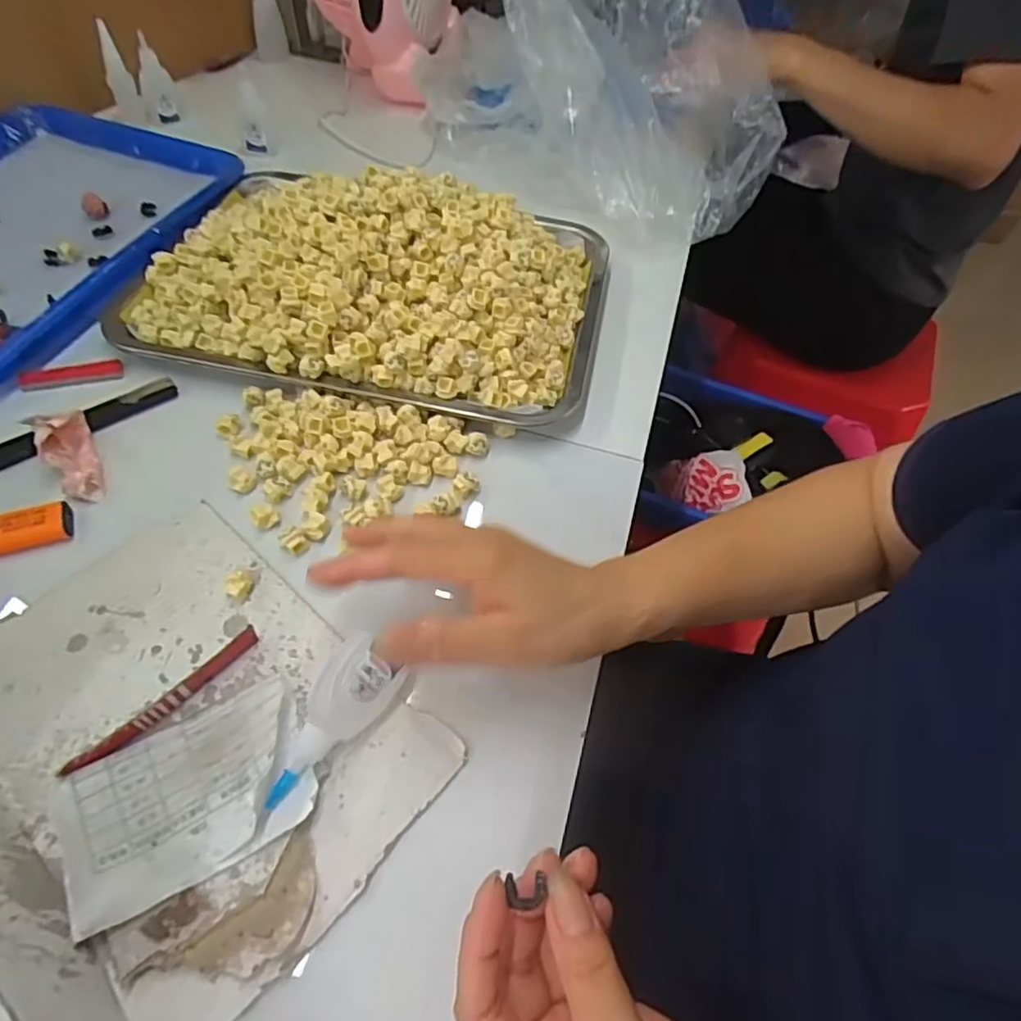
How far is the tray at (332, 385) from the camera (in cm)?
49.9
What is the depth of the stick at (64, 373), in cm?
45.5
